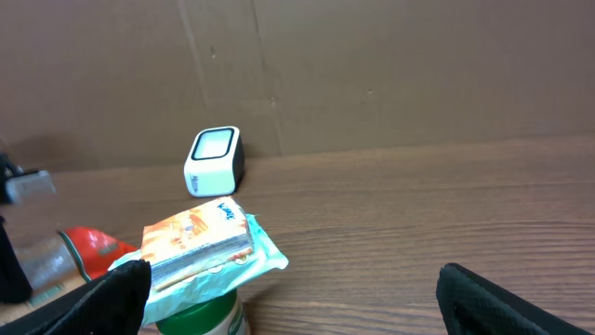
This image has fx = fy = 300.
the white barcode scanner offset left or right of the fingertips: 14 centimetres to the left
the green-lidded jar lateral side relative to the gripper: left
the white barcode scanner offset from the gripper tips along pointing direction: 39 centimetres
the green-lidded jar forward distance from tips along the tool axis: 8 centimetres
